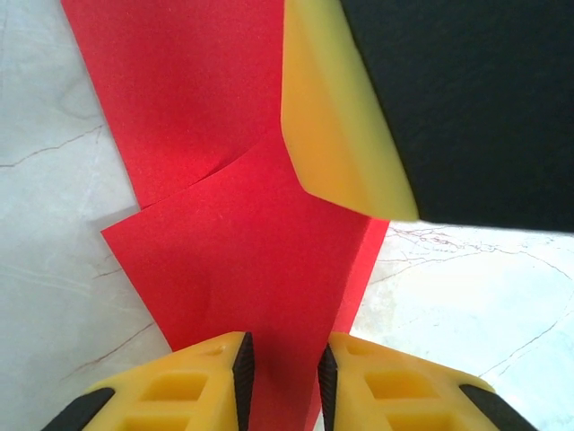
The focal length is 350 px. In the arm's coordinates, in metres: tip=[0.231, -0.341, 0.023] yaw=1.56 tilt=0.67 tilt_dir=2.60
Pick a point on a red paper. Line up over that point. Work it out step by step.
Red paper: at (242, 251)
Where the gripper would land: (284, 350)
Error right in the picture: about -0.011 m
Error up in the picture: about 0.026 m
Picture right, in the arm's axes = (cos(yaw), sin(yaw)) = (cos(1.56), sin(1.56)) = (0.011, 1.000)
Picture up, in the arm's axes = (-sin(yaw), cos(yaw)) = (-1.000, 0.011)
Move = error right * picture right + error up * picture up = -0.011 * (0.011, 1.000) + 0.026 * (-1.000, 0.011) = (-0.026, -0.011) m
New position = tip + move = (0.231, -0.341) + (-0.026, -0.011) = (0.205, -0.352) m
Distance to move = sqrt((-0.026)^2 + (-0.011)^2) = 0.028 m
Lined up before moving (within 0.02 m)? 0.028 >= 0.02, so no
